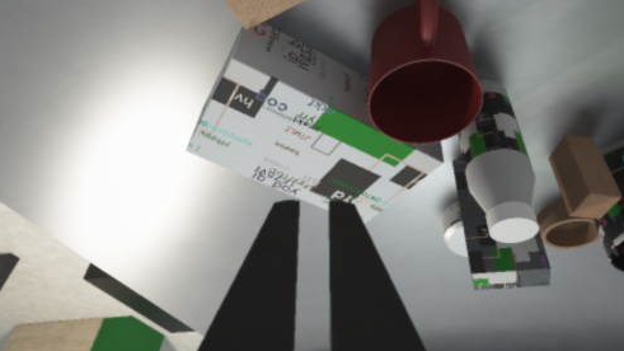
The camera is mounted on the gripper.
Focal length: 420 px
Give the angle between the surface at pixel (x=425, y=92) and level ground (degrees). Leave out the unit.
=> 88
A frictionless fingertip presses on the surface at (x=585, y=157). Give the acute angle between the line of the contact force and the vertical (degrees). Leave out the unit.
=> 90
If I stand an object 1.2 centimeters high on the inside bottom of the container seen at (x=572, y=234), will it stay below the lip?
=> Yes.
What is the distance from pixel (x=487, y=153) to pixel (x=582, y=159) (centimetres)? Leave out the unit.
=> 12.7
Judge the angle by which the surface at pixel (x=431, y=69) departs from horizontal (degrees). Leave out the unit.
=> 0
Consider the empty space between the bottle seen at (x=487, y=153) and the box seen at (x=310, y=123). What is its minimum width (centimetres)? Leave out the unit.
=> 1.5
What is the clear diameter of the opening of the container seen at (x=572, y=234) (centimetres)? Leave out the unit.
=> 5.2
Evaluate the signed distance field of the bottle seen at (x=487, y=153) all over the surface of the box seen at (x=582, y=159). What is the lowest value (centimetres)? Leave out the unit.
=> 6.8
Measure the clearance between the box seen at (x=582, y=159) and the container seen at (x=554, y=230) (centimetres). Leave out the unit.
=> 6.4
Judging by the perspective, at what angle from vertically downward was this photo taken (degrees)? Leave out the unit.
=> 51
